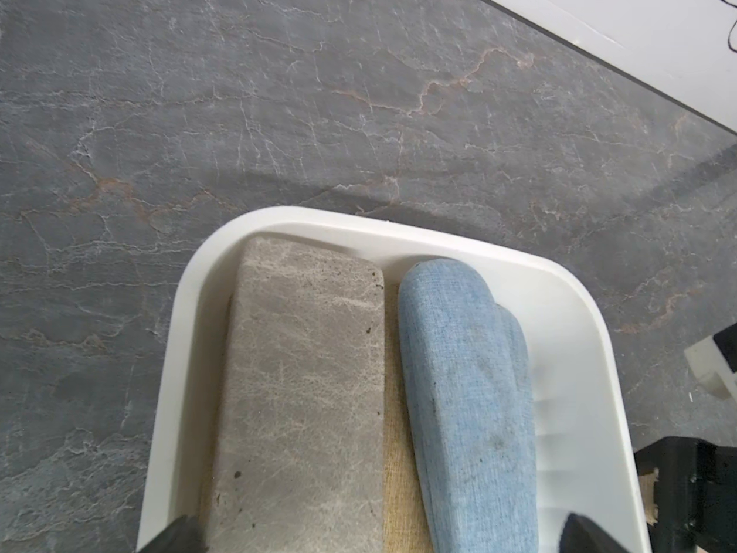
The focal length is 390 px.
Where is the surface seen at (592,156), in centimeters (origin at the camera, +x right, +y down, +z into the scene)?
(24.6, -12.2, 43.0)

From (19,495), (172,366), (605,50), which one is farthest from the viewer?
(605,50)

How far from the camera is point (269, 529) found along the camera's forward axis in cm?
13.6

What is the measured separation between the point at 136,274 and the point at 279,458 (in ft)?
0.44

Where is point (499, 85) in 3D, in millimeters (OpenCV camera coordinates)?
(132, -178, 404)

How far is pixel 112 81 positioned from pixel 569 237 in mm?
372

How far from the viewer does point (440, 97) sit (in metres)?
0.36

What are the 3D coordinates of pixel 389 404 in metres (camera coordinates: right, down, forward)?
(0.011, 0.063, 0.201)

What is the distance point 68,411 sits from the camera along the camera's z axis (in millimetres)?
188

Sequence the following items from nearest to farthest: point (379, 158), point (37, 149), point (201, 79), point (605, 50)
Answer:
point (37, 149) → point (201, 79) → point (379, 158) → point (605, 50)

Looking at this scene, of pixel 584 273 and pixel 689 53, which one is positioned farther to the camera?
pixel 689 53

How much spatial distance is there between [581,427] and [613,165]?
32.0 centimetres

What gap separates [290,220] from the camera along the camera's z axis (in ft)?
0.60

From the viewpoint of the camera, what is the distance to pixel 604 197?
414 millimetres

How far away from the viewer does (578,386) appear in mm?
247

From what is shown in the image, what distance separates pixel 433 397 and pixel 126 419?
0.497 ft

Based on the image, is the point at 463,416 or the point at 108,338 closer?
the point at 463,416

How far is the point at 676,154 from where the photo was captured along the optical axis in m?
0.51

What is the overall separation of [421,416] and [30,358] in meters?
0.19

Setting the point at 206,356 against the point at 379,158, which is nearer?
the point at 206,356

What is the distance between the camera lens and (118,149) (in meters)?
0.24

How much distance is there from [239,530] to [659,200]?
533mm

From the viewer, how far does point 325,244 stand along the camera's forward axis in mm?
198
